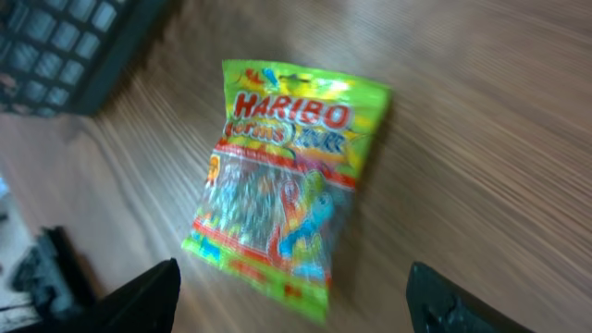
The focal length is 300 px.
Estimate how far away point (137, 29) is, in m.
0.339
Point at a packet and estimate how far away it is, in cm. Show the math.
Pixel: (305, 112)
Edge pixels: (247, 280), (310, 69)
Apparent size = √((310 - 247)² + (280 - 69)²) = 220 px
Physical size ≈ 17.6 cm
Distance from the camera = focal length · physical size / apparent size = 300 · 17.6 / 220 = 24.0 cm
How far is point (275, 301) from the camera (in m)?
0.249
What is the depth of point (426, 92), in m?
0.218
